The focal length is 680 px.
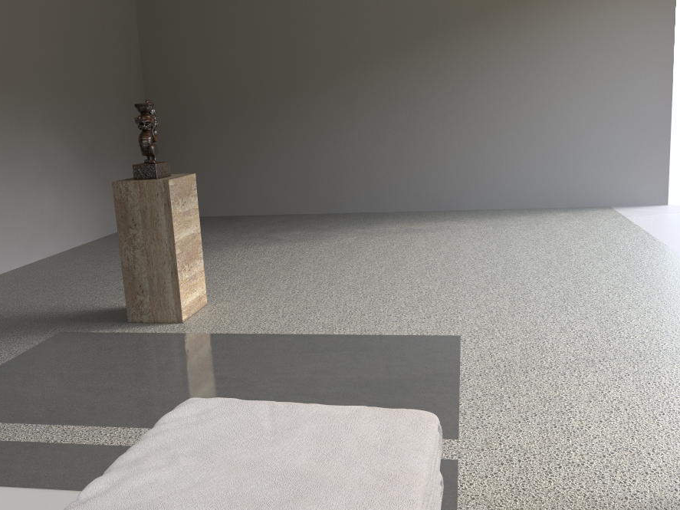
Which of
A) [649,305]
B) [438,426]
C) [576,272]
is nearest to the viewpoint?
[438,426]

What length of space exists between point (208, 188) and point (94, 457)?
16.5 ft

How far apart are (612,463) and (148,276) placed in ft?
7.38

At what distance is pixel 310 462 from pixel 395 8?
19.8 ft

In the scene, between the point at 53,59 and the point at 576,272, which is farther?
the point at 53,59

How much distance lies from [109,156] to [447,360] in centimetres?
443

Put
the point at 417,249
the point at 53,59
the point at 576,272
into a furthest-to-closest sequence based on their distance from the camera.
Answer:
the point at 53,59, the point at 417,249, the point at 576,272

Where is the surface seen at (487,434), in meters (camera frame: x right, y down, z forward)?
(0.44, 0.53, 2.04)

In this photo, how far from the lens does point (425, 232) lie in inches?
212

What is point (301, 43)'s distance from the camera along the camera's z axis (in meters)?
6.38

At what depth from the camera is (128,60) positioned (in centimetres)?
644

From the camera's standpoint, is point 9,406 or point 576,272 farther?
point 576,272

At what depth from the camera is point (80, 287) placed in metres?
4.16

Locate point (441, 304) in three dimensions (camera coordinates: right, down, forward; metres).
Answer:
(0.51, 0.25, 3.39)

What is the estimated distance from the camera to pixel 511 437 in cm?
201

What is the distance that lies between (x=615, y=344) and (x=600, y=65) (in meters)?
4.01

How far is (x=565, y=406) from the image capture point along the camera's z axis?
219 centimetres

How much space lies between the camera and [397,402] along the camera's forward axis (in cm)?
229

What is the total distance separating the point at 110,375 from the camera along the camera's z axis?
267 centimetres

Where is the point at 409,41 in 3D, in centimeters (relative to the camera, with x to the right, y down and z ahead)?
(64, -196, 620)

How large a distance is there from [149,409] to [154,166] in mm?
1325

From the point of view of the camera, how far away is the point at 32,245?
500 centimetres

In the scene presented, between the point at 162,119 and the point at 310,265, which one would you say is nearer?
the point at 310,265
